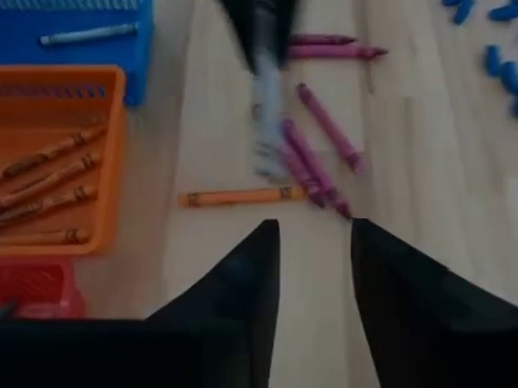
Operator: If the arm on the image's left takes whichever of the two is further left, which does it take, the magenta crayon at (346, 150) or the orange paper-wrapped crayon at (54, 177)?
Robot: the orange paper-wrapped crayon
Operator: If you sort the orange paper-wrapped crayon at (54, 177) and the magenta crayon at (346, 150) by negative x ascending, which is at index 0, the orange paper-wrapped crayon at (54, 177) or the magenta crayon at (346, 150)?
Robot: the magenta crayon
